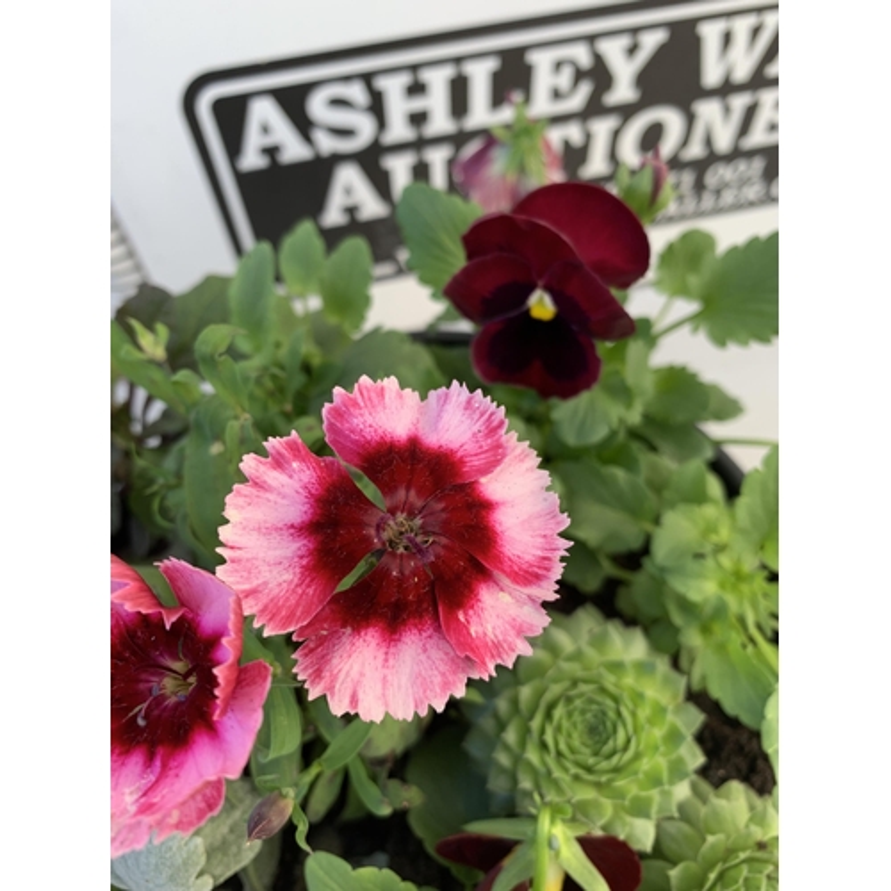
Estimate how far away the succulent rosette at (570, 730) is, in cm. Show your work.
Opposite edges: (494, 681), (692, 777)
Actual size ≈ 3.8 cm
Apparent size = sqrt((692 - 494)^2 + (777 - 681)^2) = 220 px
Focal length ≈ 760 px
Distance from the camera = focal length * actual size / apparent size = 760 * 3.8 / 220 = 13.1 cm
